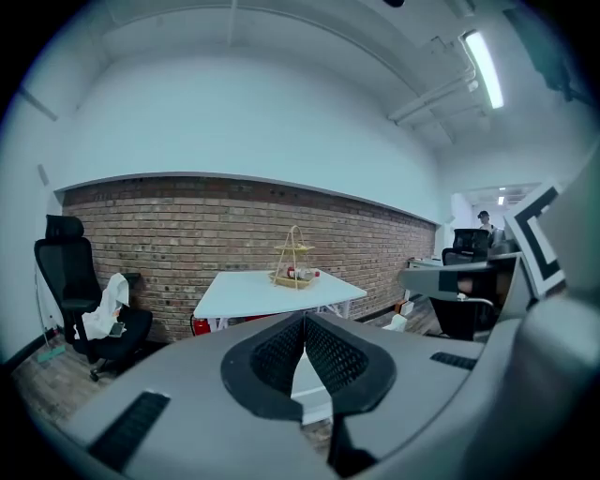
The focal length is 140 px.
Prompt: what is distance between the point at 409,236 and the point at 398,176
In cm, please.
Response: about 89.4 cm

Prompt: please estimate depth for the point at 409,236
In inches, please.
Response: about 71.5 in

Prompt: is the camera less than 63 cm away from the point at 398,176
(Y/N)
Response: N

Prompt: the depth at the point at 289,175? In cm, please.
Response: about 97.3 cm

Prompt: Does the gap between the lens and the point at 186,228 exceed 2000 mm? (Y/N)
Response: N

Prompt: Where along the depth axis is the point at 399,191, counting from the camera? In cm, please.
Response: about 148.4 cm

